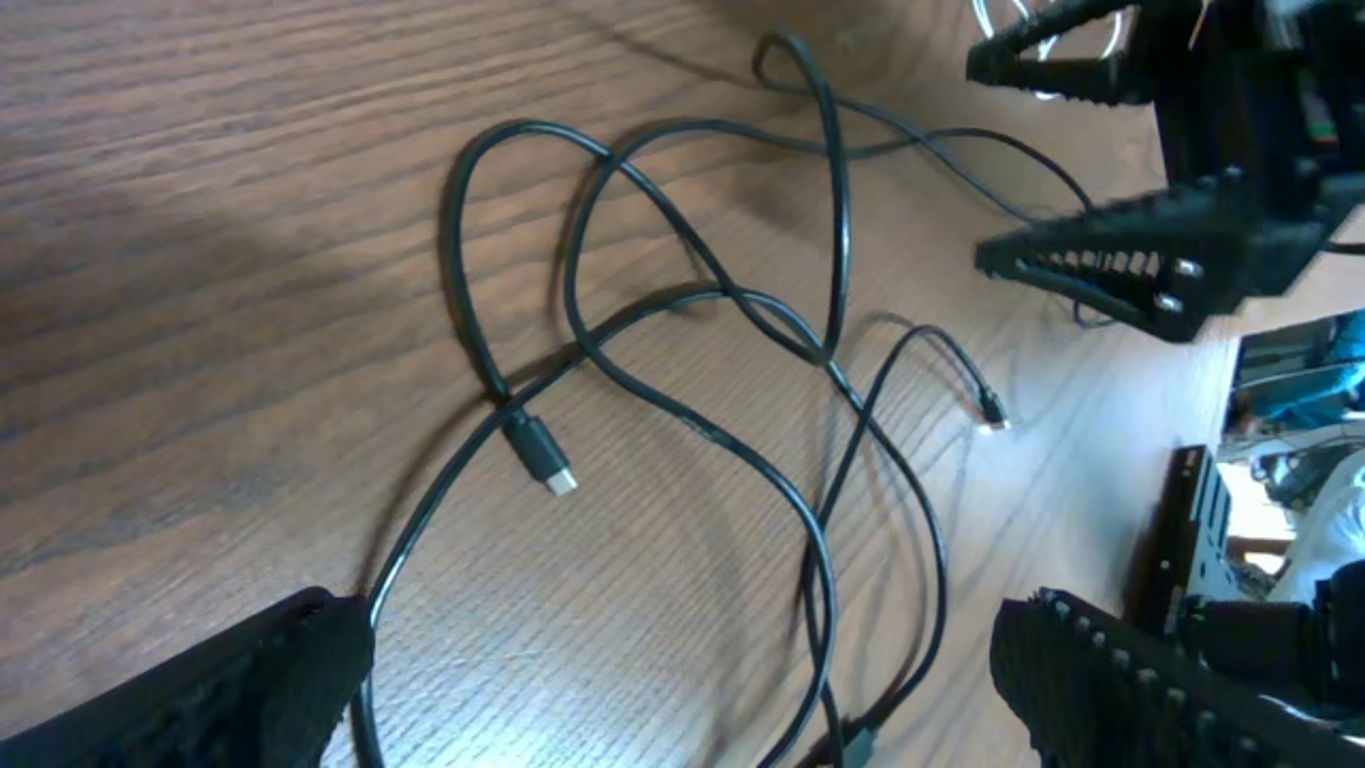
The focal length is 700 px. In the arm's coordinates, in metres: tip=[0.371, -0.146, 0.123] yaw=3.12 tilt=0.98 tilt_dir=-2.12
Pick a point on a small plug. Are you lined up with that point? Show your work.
Small plug: at (542, 457)
Where the gripper would land, going straight down: (404, 626)
Error right in the image ≈ 0.035 m
Error up in the image ≈ 0.053 m
Image right, in the arm's axes = (cos(yaw), sin(yaw)) = (cos(3.12), sin(3.12)) = (-1.000, 0.022)
Image up, in the arm's axes = (-sin(yaw), cos(yaw)) = (-0.022, -1.000)
Move = error right × image right + error up × image up = 0.035 × (-1.000, 0.022) + 0.053 × (-0.022, -1.000) = (-0.036, -0.052) m
Target = tip + move = (0.371, -0.146) + (-0.036, -0.052) = (0.335, -0.198) m
Length of the move = √((-0.036)² + (-0.052)²) = 0.063 m
Lined up (within 0.02 m)? 0.063 ≥ 0.02, so no
